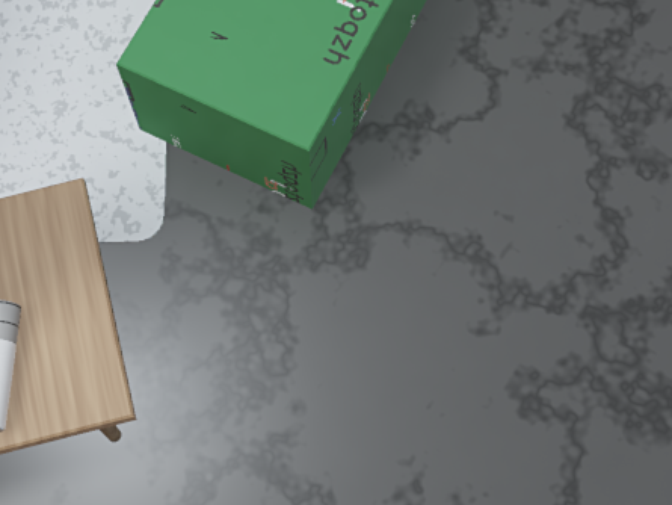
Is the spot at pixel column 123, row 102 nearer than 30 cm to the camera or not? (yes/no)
no

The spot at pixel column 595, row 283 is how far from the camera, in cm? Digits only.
53.4

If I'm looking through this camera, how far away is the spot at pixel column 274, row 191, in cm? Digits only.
54.6

